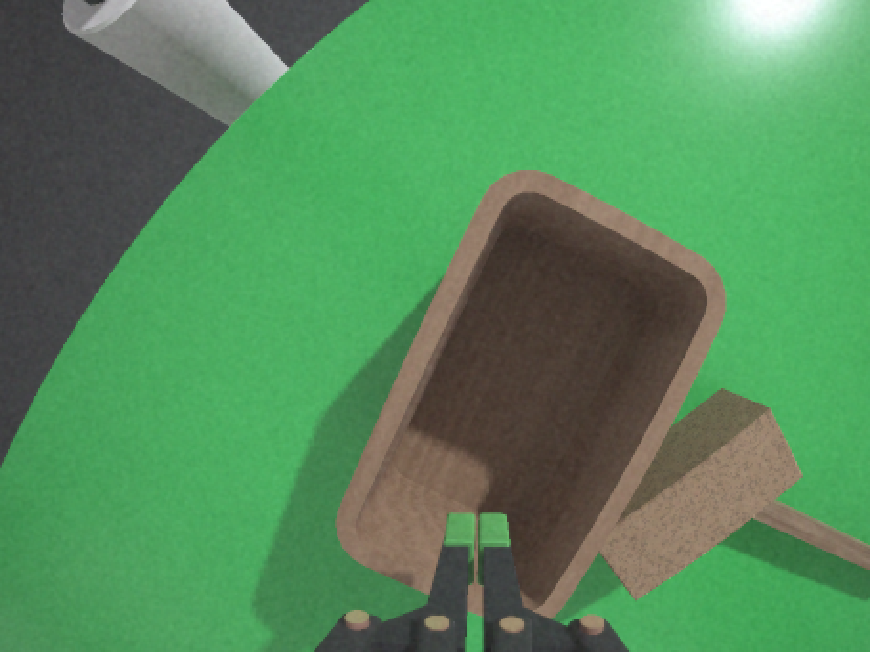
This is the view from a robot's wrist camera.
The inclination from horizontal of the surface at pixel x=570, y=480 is 90 deg.
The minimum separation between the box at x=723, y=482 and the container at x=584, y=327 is 1.0 cm.
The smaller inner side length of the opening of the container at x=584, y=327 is 7.7 cm.
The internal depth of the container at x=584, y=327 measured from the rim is 8.1 cm.
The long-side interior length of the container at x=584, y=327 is 13.8 cm.
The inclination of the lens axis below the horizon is 83 deg.
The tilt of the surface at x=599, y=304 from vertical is 90 deg.
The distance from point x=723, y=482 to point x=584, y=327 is 9.8 cm.
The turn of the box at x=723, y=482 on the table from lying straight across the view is 37 deg.
